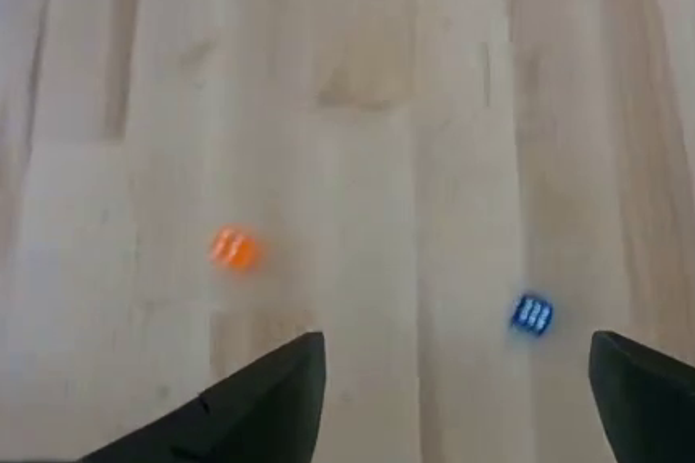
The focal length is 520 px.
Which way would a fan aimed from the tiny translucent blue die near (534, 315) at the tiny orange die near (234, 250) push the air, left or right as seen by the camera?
left

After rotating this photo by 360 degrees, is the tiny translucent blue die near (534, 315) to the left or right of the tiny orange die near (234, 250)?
right

